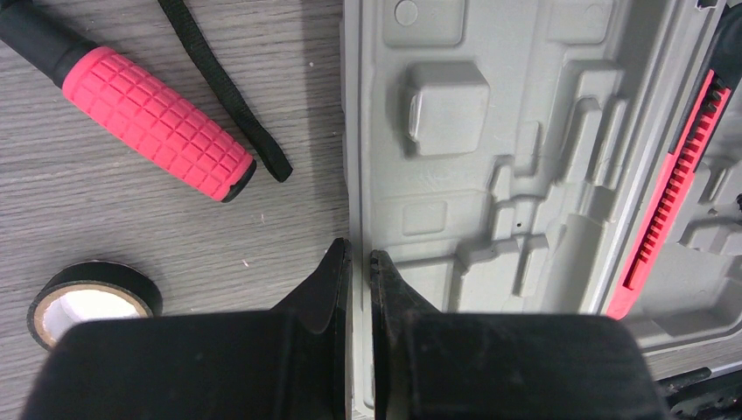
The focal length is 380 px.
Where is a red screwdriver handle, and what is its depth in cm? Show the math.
Location: (140, 109)
Opposite edges: (140, 152), (179, 95)
Size in the image = sqrt((179 - 140)^2 + (152 - 95)^2) = 69 px
Actual size: about 2.1 cm
Distance from the camera = focal length * actual size / size in the image = 380 * 2.1 / 69 = 11.6 cm
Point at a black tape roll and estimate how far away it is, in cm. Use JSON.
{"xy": [99, 289], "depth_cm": 13.9}
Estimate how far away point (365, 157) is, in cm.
13.2
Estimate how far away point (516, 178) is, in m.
0.161
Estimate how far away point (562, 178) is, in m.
0.159
